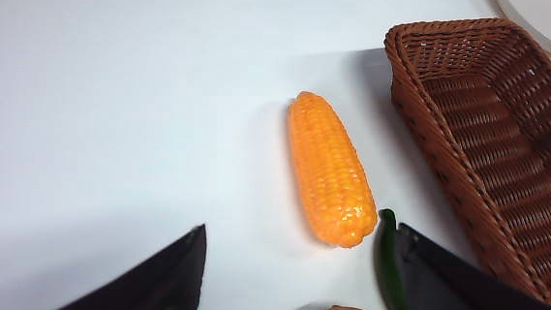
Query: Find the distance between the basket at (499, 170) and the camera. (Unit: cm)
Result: 41.4
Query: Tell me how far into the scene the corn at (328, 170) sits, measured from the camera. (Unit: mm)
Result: 318
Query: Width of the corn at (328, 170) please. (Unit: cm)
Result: 5.3
